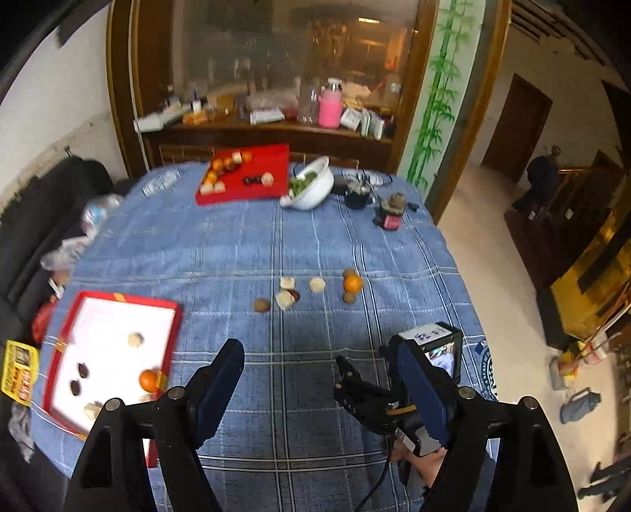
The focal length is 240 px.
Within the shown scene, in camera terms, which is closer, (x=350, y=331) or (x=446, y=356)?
(x=446, y=356)

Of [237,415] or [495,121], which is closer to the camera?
[237,415]

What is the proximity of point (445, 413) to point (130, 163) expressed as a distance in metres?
1.679

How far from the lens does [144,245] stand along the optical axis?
43.5 cm

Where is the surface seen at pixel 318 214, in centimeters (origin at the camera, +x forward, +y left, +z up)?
(54.6, -0.3, 15.0)

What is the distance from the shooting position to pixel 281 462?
23.9 cm

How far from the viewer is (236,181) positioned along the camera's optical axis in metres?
0.587

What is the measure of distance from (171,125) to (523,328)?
8.098 feet

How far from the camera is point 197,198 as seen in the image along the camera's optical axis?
51.3cm

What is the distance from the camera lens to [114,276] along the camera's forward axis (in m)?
0.374

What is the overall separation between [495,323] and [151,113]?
7.834ft

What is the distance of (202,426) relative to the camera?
64 mm

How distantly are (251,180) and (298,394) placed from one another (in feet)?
1.626

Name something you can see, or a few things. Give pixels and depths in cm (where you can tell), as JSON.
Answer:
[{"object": "blue checked cloth", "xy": [237, 244], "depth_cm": 45.8}, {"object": "red-rimmed white tray", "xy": [85, 297]}]

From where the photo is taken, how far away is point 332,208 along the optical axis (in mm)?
563

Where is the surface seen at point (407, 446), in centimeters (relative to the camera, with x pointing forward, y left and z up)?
(17.3, -8.3, -15.3)

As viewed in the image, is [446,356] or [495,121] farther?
[495,121]

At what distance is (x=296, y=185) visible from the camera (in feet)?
1.716
